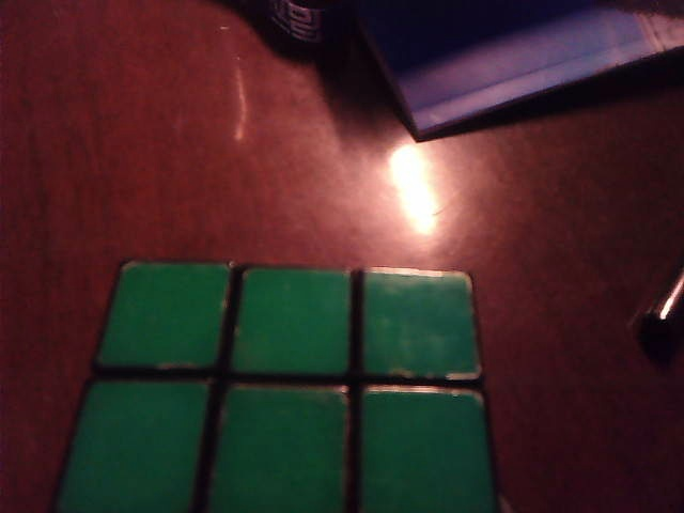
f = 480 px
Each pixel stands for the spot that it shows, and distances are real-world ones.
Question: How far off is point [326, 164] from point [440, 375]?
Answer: 4.4 inches

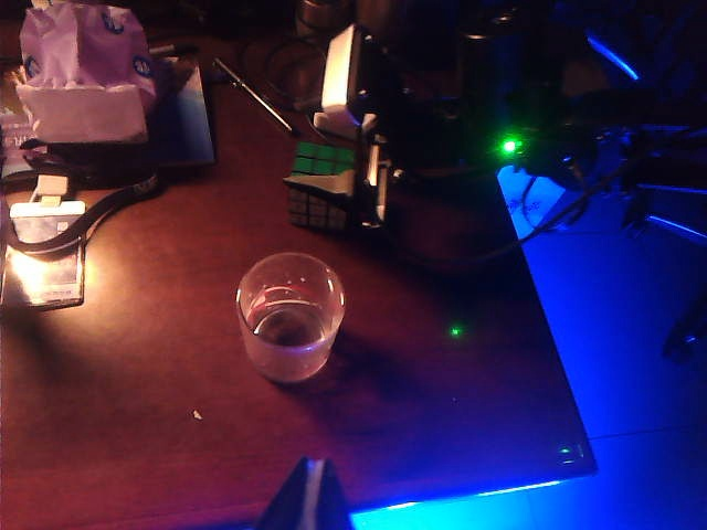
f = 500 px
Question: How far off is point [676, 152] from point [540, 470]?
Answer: 10.7 inches

